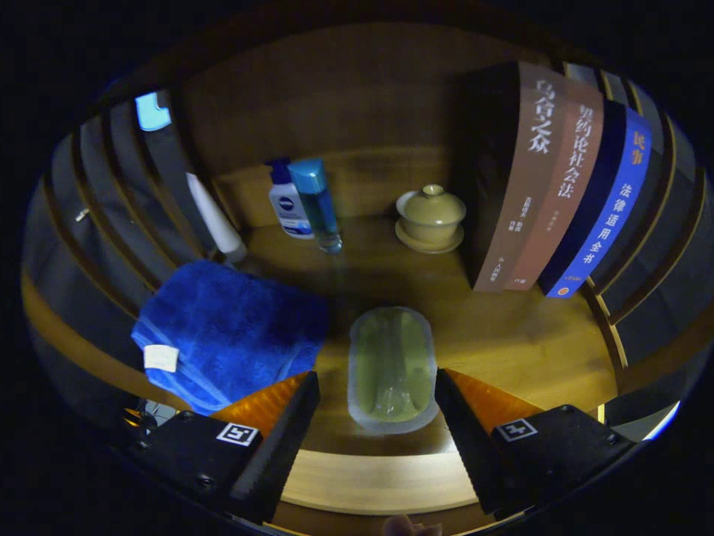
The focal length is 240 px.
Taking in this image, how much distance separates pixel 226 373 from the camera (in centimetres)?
15.5

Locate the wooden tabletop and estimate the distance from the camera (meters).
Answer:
(520,342), 0.191 meters

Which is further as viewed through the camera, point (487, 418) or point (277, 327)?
point (277, 327)

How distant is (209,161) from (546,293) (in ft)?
1.647

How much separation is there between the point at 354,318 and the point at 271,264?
0.155 metres

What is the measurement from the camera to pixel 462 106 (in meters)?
0.213

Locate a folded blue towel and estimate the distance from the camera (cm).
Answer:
(230, 331), 18.1 cm

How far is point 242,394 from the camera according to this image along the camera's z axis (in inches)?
5.79

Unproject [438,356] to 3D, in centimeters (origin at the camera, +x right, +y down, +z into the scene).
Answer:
(7.4, 9.4, 20.1)

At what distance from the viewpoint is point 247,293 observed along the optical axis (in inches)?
8.21

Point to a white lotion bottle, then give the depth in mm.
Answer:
[288, 201], 297 mm

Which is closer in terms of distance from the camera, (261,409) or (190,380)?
(261,409)

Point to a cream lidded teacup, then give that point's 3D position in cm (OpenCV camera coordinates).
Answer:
[431, 214], at (8.2, -6.9, 25.6)

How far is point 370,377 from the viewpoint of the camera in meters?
0.166

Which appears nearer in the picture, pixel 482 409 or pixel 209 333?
pixel 482 409

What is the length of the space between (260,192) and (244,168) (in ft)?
0.173

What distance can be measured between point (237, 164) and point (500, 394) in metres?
0.406

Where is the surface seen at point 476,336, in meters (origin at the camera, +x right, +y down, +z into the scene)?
(0.115, 0.077, 0.208)

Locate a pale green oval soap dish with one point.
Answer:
(392, 368)

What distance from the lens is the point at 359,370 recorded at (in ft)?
0.575

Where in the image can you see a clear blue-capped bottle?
[317,202]

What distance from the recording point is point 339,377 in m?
0.202

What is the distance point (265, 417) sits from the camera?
0.270 feet
